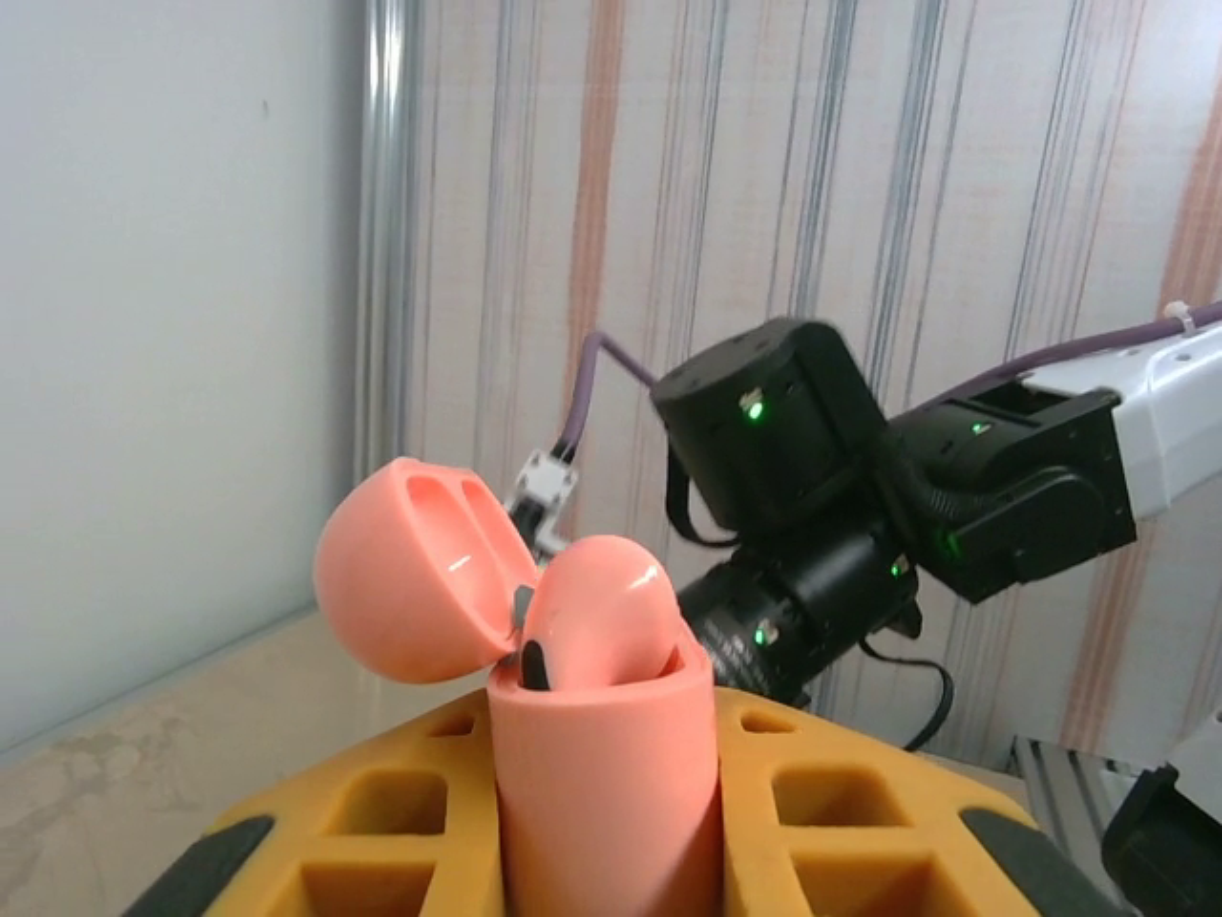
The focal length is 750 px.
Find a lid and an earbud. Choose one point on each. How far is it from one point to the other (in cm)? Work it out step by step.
Lid: at (422, 562), depth ≈ 7.3 cm
Earbud: at (604, 619), depth ≈ 6.9 cm
Gap across the image ≈ 1.8 cm
Depth gap = 7.3 - 6.9 = 0.4 cm
Distance = sqrt(gap across the image^2 + depth gap^2) = sqrt(1.8^2 + 0.4^2) = 1.8 cm
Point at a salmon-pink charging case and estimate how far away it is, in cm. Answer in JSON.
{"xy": [604, 759], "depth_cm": 6.0}
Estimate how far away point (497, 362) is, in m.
0.84
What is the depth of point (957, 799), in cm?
6.3
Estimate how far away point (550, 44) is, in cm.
75.4
